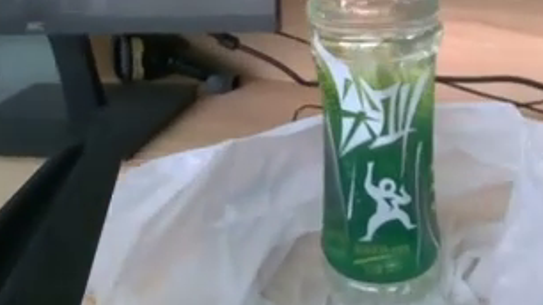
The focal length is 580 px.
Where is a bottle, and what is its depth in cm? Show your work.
Location: (371, 2)
Endpoints: (320, 78), (434, 71)
Apparent size = √((434 - 320)² + (78 - 71)²) = 114 px
True size ≈ 5.3 cm
Depth = focal length · true size / apparent size = 580 · 5.3 / 114 = 27.0 cm
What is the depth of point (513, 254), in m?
0.282
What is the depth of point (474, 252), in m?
0.314
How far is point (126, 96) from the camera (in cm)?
64.4
